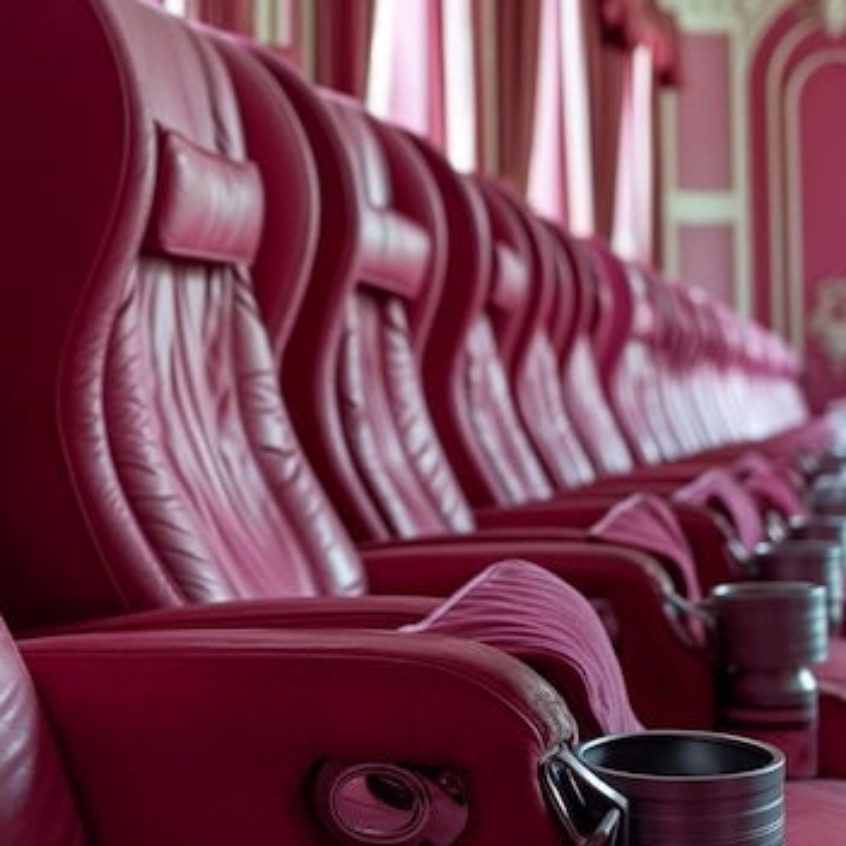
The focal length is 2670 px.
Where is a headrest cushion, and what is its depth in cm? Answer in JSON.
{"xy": [203, 203], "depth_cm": 313.3}
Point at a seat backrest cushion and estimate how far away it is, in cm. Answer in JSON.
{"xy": [372, 336], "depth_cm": 419.1}
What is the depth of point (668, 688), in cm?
296.9
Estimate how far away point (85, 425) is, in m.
2.93
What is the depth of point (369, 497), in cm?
384.0
